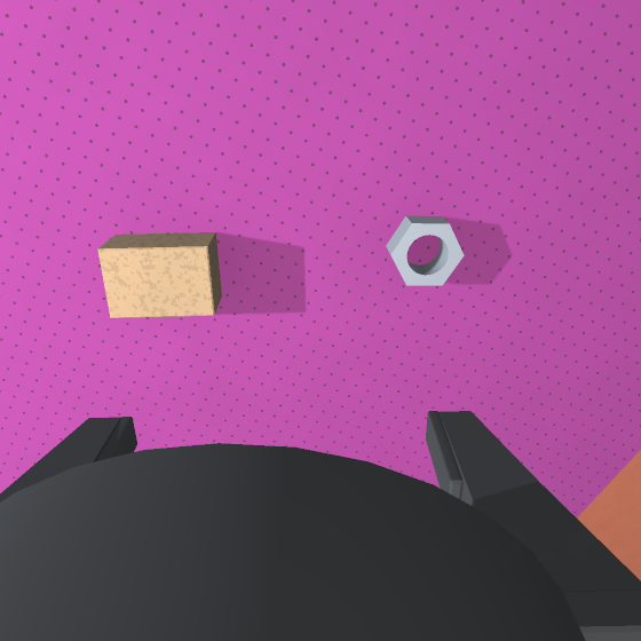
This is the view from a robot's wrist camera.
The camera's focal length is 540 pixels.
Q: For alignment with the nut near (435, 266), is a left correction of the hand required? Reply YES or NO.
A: NO.
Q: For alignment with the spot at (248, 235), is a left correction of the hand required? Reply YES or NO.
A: YES.
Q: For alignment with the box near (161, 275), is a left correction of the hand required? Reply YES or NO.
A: YES.
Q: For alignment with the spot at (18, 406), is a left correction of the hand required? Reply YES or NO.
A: YES.
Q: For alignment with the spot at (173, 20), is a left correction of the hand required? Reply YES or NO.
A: YES.
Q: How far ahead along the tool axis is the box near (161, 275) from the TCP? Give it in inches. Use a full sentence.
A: The gripper's remaining advance to be level with the box near (161, 275) is 7.5 inches.
